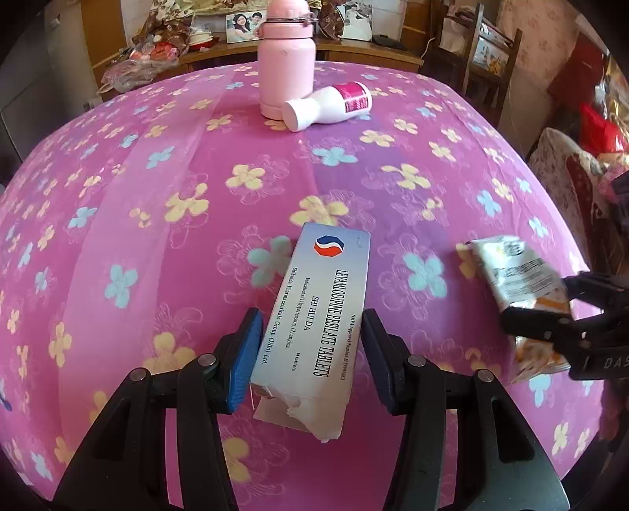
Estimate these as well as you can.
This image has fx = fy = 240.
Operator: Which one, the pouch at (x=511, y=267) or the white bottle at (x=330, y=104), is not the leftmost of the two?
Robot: The pouch.
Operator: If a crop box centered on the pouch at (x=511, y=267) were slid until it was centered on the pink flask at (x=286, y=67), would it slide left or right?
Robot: Left.
